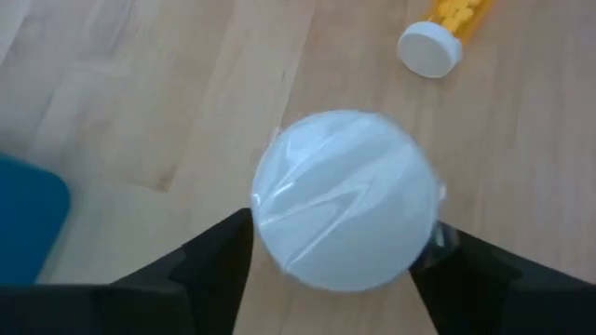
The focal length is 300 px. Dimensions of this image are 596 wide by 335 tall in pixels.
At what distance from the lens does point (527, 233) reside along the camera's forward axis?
124 millimetres

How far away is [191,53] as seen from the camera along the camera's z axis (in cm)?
16.8

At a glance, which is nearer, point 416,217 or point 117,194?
point 416,217

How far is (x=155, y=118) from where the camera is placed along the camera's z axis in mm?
162

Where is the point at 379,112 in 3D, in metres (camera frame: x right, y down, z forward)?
(0.038, -0.028, 0.145)

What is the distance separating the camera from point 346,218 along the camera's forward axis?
6.9 cm

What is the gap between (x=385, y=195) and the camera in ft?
0.226

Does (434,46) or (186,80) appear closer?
(434,46)

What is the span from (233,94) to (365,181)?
0.111 m

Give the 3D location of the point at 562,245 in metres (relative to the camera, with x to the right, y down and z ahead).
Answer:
(0.106, 0.030, 0.121)

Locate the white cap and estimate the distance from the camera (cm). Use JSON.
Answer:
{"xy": [345, 199], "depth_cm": 6.9}

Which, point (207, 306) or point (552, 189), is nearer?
point (207, 306)

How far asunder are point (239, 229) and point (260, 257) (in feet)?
0.175

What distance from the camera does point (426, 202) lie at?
69 millimetres

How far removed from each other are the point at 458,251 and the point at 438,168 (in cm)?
7.0

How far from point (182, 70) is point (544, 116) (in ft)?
0.590

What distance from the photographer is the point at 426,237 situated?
0.070m

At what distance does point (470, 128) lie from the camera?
0.448ft
